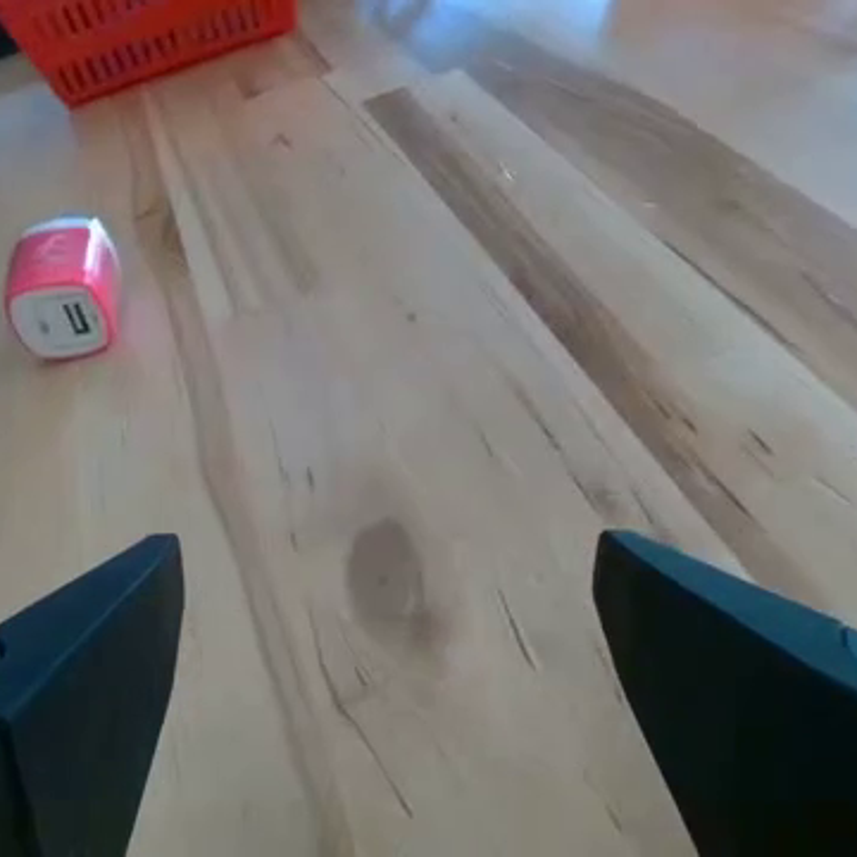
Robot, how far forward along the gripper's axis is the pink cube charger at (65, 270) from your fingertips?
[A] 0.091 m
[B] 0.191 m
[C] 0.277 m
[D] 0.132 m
[D] 0.132 m
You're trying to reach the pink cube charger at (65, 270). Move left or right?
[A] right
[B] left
[B] left
